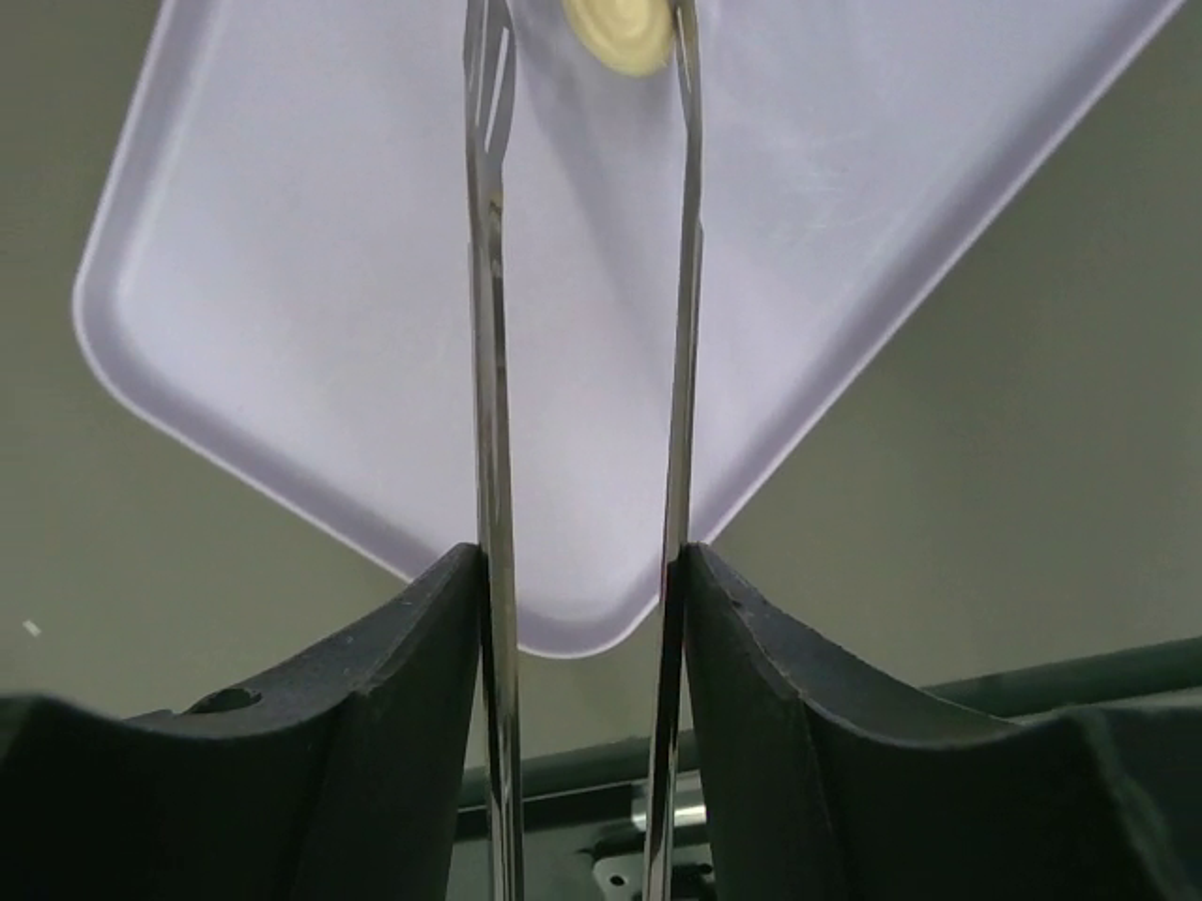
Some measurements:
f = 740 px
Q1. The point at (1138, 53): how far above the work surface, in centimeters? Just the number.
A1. 0.0

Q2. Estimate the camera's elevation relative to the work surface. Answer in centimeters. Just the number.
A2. 23.0

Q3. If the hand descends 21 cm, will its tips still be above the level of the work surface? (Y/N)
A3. N

